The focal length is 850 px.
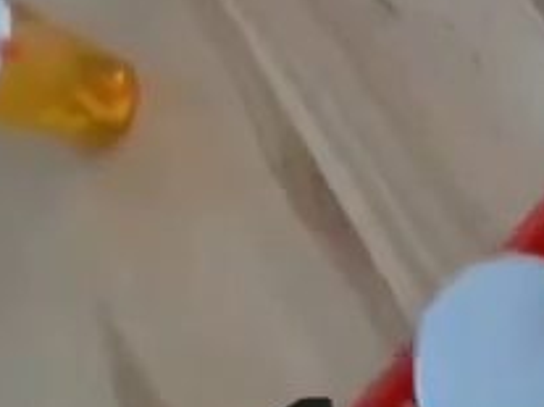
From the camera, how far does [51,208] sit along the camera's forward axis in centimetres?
37.8

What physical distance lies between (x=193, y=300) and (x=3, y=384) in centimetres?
10.4

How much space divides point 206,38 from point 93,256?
9.5 centimetres

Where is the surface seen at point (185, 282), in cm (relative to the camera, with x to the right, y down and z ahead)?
(-2.9, 2.9, 32.2)

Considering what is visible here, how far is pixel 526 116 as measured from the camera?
0.249 meters

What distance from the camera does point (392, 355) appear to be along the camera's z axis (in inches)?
10.24

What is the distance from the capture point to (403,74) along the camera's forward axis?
28.1 cm

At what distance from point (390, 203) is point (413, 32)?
5.7 cm

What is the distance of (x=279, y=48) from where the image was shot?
31.7 centimetres

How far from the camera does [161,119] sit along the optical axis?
0.348 meters

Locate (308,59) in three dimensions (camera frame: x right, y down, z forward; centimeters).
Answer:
(1.4, -5.0, 30.8)

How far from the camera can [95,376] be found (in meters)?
0.340

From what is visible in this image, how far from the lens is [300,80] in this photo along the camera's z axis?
1.010 feet

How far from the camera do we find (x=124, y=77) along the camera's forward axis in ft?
1.174

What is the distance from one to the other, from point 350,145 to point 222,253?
0.204ft

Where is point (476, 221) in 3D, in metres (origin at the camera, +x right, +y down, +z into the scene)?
(0.062, 0.005, 0.252)

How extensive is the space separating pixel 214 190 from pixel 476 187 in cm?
10.6
